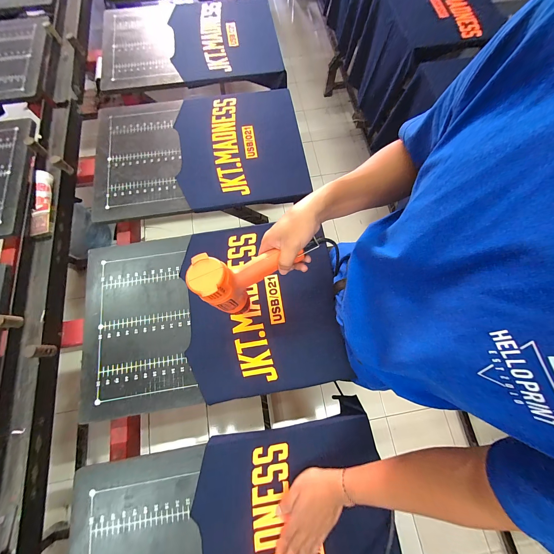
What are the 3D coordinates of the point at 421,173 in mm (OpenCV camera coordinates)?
(183, -130, 306)

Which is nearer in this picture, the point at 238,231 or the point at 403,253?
the point at 403,253

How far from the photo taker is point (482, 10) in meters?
0.949

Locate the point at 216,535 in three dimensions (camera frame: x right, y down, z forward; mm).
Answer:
(-114, 486, 455)

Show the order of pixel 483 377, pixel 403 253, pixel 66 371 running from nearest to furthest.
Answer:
pixel 483 377 → pixel 403 253 → pixel 66 371

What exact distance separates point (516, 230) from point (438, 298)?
0.091 metres

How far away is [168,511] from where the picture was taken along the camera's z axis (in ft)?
1.515

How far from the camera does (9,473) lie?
483 millimetres

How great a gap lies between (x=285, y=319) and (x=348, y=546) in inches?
17.34

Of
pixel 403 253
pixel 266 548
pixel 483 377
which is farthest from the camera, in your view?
pixel 266 548

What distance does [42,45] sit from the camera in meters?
0.785

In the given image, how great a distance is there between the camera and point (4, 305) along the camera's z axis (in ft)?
1.896

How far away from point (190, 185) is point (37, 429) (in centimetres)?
65.6

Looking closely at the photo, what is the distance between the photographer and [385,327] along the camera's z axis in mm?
350

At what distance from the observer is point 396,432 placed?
1280mm

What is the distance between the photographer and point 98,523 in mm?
462

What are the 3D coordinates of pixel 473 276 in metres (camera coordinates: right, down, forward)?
(0.180, 0.000, 0.221)

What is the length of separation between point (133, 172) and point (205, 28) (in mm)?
675

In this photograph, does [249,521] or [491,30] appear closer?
[249,521]

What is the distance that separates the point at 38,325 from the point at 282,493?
2.129 ft

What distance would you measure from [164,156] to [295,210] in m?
0.574

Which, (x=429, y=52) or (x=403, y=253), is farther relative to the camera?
(x=429, y=52)

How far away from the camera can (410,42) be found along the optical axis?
3.014 feet
